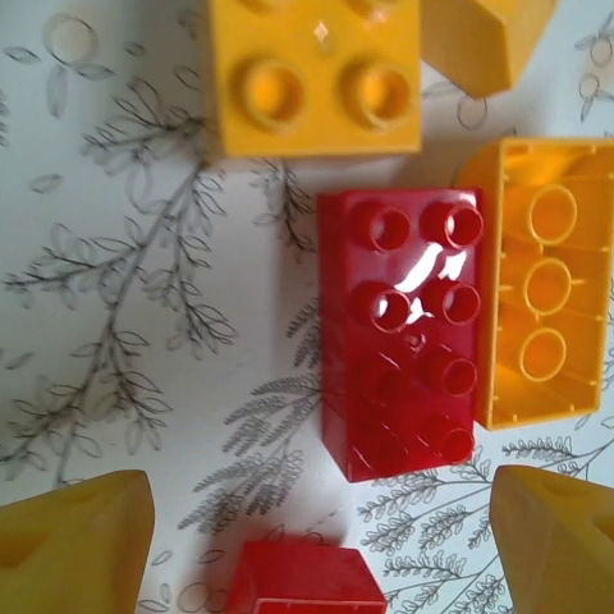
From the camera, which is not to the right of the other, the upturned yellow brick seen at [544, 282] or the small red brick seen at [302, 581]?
The small red brick
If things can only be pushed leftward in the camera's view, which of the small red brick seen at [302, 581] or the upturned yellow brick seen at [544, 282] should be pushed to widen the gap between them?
The small red brick
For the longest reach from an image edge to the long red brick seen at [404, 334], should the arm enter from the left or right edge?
Left
